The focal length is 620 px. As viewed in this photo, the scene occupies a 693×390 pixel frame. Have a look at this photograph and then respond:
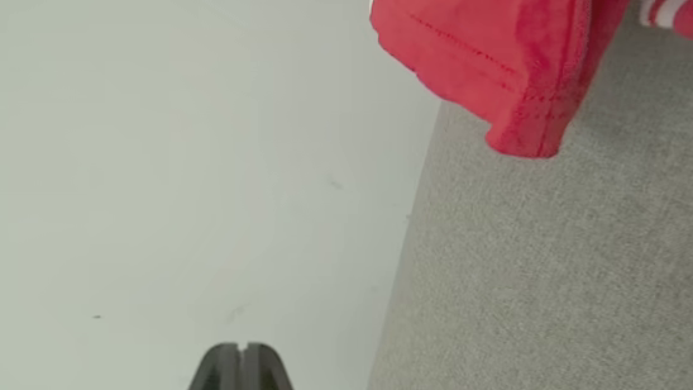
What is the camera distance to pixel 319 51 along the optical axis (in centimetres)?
52.2

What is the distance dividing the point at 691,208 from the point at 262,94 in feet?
1.222

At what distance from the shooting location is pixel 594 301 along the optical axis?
226mm

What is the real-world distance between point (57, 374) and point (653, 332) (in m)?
0.492

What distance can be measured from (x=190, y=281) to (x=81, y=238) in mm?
100

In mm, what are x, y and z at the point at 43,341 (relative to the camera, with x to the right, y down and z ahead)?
(-269, 129, 515)

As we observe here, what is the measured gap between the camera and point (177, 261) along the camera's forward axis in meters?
0.528

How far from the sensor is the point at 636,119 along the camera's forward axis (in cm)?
22.8

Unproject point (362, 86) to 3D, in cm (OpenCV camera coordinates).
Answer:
(1.0, -8.7, 53.4)

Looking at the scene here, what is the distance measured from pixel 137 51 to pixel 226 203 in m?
0.141

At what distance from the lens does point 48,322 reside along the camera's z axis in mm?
514

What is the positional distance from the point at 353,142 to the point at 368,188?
4.2 cm

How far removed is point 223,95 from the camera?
0.512 m

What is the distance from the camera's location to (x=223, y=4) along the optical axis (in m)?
0.501

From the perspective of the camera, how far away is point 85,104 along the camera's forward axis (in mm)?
495

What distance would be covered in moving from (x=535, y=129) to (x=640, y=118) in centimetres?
8.5

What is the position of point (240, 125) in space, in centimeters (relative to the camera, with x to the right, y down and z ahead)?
(-8.8, -5.6, 51.9)

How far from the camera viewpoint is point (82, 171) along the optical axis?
501 mm
